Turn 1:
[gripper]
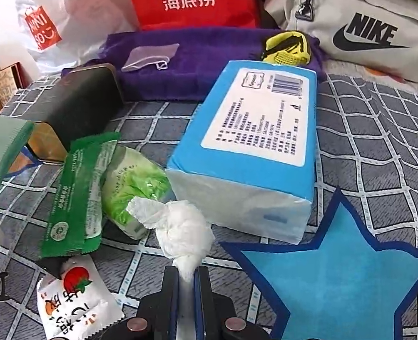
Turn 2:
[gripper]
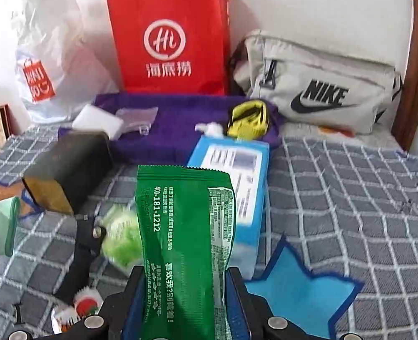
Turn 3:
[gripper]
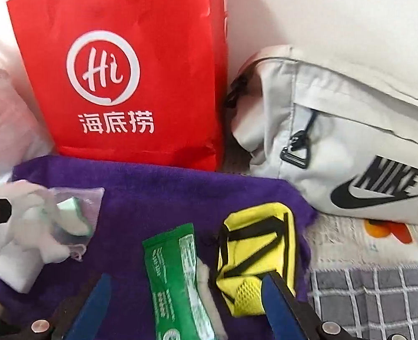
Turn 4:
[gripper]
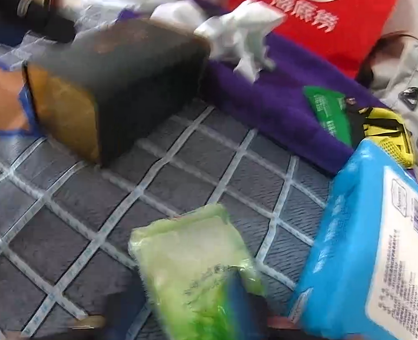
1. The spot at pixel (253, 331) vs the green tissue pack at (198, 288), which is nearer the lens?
spot at pixel (253, 331)
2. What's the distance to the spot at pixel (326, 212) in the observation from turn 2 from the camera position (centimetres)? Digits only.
29.0
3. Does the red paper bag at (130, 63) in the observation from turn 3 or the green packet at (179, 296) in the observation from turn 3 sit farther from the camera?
red paper bag
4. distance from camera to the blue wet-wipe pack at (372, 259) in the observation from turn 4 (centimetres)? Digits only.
10.0
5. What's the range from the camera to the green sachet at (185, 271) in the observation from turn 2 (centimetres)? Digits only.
10.2
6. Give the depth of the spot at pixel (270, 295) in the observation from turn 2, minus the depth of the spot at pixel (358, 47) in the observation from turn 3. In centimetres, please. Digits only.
-7.8
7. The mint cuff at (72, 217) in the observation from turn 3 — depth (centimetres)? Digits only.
23.8
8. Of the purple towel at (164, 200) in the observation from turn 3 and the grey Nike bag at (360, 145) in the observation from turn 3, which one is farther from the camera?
purple towel
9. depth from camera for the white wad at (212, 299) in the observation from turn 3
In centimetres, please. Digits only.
19.6
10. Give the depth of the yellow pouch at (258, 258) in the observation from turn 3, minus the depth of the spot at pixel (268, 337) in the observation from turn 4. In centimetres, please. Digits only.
14.2
